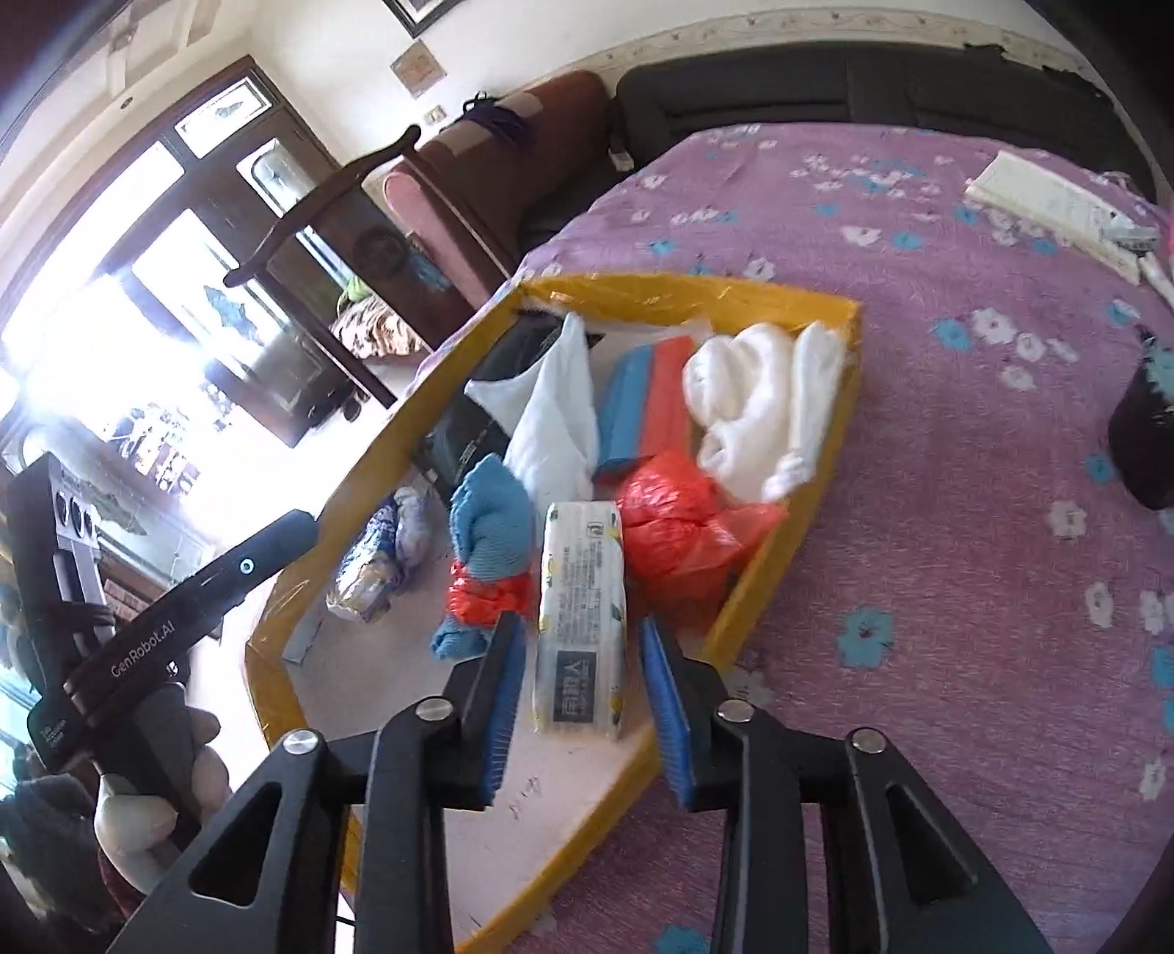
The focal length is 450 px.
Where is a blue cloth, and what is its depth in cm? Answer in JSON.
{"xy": [488, 525], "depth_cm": 17.1}
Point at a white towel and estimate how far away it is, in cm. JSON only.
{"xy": [755, 411], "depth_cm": 15.8}
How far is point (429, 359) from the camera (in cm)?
36.5
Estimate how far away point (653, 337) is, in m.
0.236
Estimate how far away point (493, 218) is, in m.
1.111
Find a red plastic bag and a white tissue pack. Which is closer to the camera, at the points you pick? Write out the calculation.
Red plastic bag: pixel (676, 525), depth ≈ 14.7 cm
White tissue pack: pixel (579, 620), depth ≈ 11.8 cm
Compare the depths: 11.8 < 14.7
Answer: white tissue pack
